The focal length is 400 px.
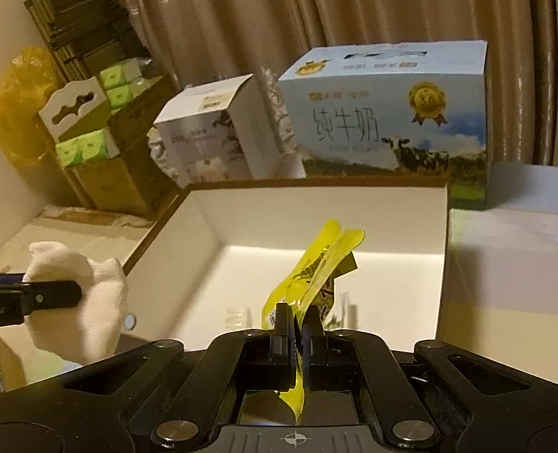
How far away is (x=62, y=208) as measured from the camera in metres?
1.553

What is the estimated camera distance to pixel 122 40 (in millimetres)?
1774

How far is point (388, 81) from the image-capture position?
442 millimetres

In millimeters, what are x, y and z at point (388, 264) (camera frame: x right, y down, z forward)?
(134, 47, 480)

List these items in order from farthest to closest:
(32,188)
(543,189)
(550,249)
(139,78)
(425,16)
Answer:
(32,188) > (139,78) > (425,16) > (543,189) > (550,249)

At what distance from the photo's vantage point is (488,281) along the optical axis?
41.1 centimetres

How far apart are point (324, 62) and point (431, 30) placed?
972mm

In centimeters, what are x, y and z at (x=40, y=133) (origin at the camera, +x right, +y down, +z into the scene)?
(-92.6, -35.3, 133.2)

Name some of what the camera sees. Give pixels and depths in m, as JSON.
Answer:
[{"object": "yellow packet", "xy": [315, 274], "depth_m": 0.138}]

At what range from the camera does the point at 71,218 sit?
1457 millimetres

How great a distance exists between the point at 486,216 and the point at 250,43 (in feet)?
4.521

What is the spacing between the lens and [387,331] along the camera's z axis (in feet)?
1.340

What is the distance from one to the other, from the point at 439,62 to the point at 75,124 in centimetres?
129.0

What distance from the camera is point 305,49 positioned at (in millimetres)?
1485

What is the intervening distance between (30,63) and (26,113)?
0.236m

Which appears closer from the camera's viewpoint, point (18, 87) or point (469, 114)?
point (469, 114)

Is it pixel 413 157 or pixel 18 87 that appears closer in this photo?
pixel 413 157

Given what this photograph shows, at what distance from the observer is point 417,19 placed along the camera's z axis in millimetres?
1219
